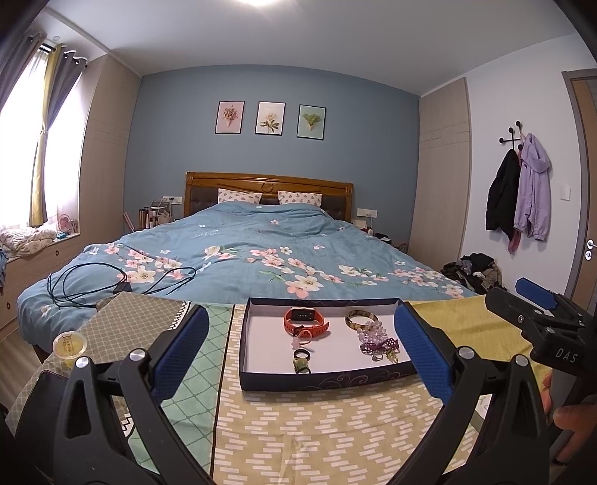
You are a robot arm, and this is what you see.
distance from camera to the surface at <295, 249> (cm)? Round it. around 113 centimetres
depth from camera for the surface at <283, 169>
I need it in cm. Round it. around 237 centimetres
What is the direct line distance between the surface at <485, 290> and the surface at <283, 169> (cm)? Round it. around 218 centimetres
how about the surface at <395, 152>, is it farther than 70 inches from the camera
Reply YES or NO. YES
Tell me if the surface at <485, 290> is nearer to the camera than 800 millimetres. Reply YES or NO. NO
